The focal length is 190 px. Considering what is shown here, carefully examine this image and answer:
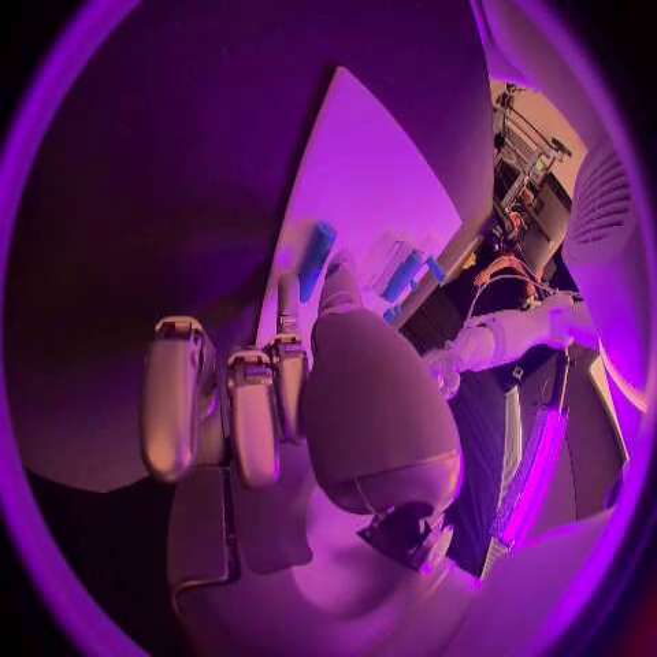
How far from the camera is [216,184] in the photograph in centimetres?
6.4

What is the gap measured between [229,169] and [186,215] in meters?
0.026

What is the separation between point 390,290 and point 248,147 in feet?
0.656

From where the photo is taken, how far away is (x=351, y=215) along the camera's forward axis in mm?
126

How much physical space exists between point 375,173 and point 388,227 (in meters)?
0.064

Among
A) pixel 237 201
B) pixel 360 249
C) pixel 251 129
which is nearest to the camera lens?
pixel 251 129

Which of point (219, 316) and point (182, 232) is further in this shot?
point (219, 316)

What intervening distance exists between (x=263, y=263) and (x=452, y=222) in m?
0.331

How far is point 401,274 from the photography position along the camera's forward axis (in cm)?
20.4

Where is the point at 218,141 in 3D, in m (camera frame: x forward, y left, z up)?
(0.052, 0.042, 0.060)

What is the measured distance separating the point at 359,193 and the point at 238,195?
8.0cm

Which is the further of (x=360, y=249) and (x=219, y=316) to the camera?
(x=360, y=249)

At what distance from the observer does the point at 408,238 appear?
0.674 feet

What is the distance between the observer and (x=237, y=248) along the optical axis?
0.312ft

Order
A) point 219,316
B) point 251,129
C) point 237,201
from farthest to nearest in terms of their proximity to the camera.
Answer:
point 219,316, point 237,201, point 251,129

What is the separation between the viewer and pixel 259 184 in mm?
77

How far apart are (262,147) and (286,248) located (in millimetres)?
54

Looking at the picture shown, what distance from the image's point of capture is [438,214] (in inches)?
8.29

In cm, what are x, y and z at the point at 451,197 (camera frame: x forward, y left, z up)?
(19.9, -17.8, 14.5)

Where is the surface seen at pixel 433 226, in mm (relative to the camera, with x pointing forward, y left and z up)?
(227, -159, 117)

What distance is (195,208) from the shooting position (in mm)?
66

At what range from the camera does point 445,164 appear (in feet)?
0.462
